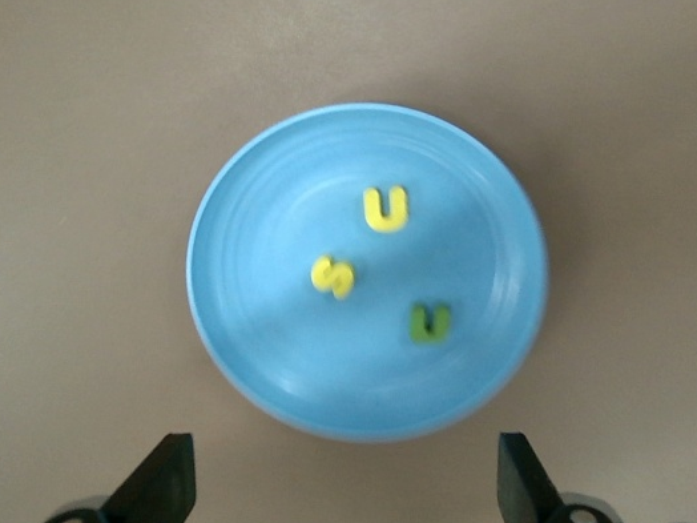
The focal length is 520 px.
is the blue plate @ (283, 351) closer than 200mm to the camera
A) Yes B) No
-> B
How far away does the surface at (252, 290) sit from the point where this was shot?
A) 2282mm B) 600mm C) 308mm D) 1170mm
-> C
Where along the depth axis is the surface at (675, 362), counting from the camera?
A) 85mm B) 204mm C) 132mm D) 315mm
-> D
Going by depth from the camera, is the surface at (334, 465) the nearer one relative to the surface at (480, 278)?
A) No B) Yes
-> A
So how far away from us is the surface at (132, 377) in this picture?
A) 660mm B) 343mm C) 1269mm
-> B
